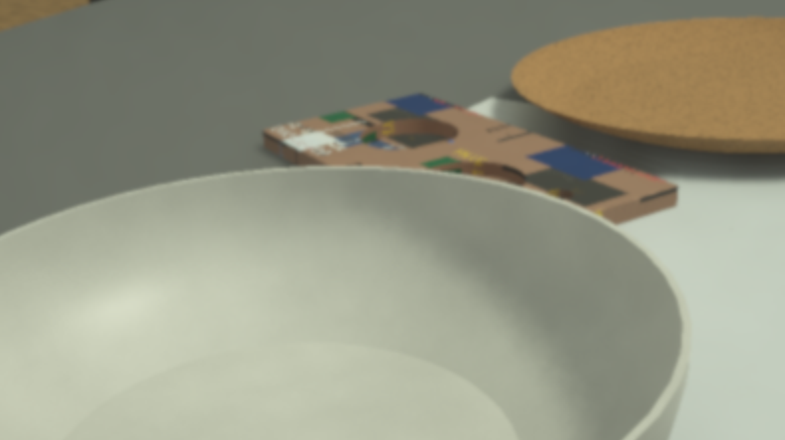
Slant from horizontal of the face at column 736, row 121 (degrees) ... 0 degrees
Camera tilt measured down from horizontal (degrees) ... 22 degrees
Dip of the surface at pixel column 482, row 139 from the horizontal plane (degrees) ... 0 degrees
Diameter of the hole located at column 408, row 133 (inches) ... 1.8 inches
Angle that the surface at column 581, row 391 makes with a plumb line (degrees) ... 53 degrees
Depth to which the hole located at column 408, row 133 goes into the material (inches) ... 0.3 inches
